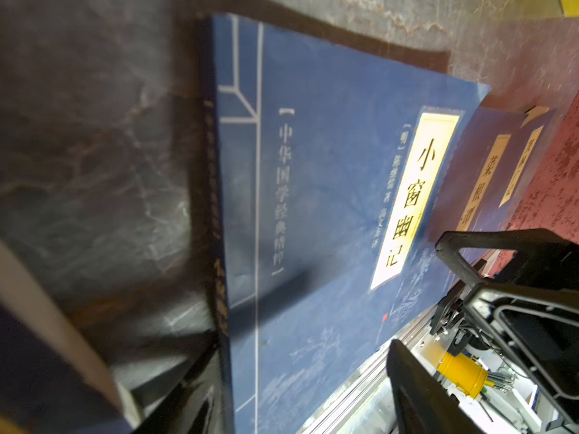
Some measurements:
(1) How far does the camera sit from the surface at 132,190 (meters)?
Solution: 0.059 meters.
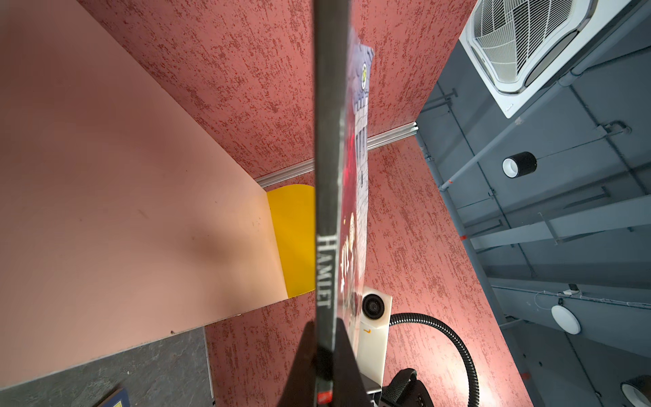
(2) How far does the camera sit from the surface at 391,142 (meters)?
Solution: 0.922 meters.
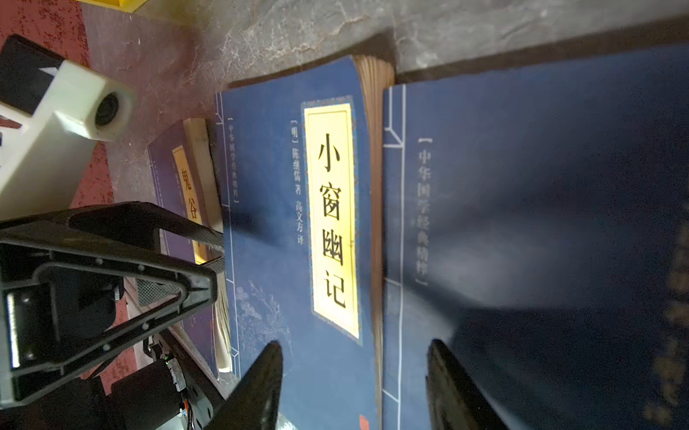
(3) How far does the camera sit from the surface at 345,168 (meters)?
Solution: 0.112 meters.
